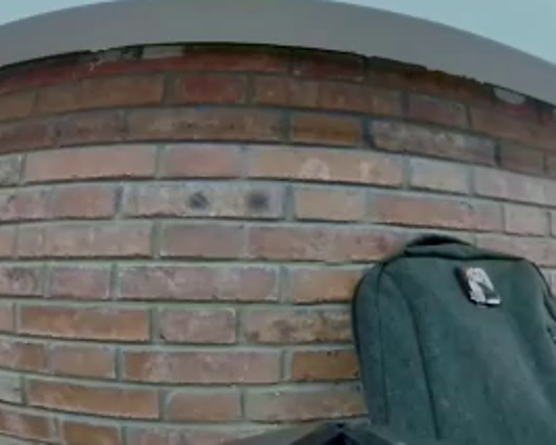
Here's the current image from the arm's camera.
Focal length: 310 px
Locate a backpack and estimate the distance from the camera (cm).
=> (477, 356), 24.3 centimeters
